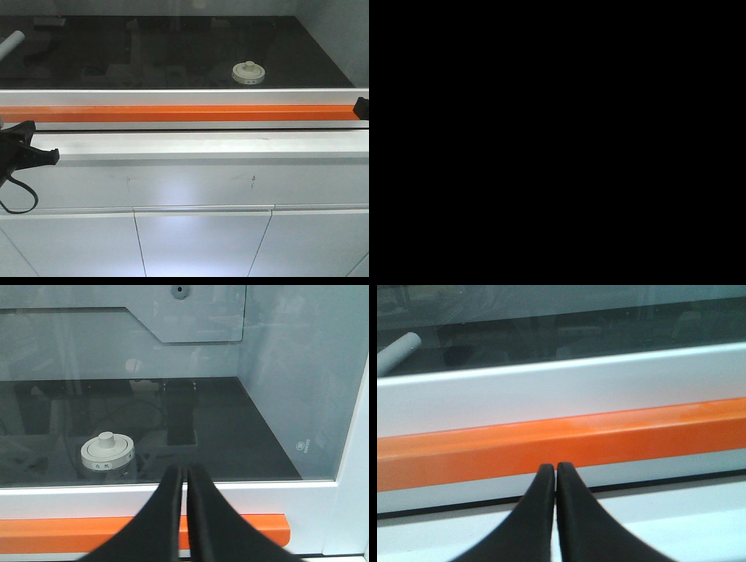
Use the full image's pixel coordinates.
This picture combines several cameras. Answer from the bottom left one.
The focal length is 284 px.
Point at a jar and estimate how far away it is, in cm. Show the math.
Pixel: (107, 451)
Edge pixels: (107, 431), (107, 471)
Apparent span = 471 - 431 = 40 px
Actual span ≈ 6.3 cm
Depth = focal length · actual span / apparent span = 284 · 6.3 / 40 = 44.7 cm
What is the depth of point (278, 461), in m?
0.53
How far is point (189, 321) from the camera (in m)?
0.85
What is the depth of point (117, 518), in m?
0.31
